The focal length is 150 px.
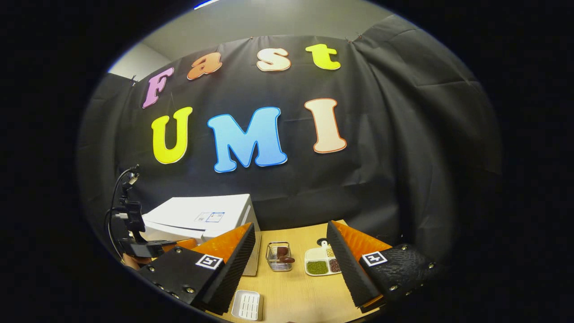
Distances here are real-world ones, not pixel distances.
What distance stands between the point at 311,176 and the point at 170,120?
0.79 m

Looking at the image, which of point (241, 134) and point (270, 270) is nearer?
point (270, 270)

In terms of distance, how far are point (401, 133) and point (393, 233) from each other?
2.112ft

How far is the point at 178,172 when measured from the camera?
0.56 metres

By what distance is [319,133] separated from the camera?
64.8 cm

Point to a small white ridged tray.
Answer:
(248, 305)

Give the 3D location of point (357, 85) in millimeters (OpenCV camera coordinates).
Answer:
(391, -509, 622)

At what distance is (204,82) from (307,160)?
699mm

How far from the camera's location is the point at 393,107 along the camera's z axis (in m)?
0.53

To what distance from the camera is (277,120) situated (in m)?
0.63

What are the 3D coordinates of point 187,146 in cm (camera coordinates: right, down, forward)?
(-47.5, -9.8, 55.2)

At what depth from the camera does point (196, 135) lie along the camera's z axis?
56.0 cm

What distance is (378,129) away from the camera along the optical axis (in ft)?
2.04

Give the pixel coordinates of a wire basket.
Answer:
(279, 256)

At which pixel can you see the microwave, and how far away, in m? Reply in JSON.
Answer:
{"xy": [202, 215], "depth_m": 0.358}

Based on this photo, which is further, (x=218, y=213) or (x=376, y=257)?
(x=218, y=213)

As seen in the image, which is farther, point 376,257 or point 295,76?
point 295,76

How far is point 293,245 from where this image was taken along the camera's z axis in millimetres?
527

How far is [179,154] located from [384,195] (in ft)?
3.49

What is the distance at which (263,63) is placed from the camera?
57.9 centimetres
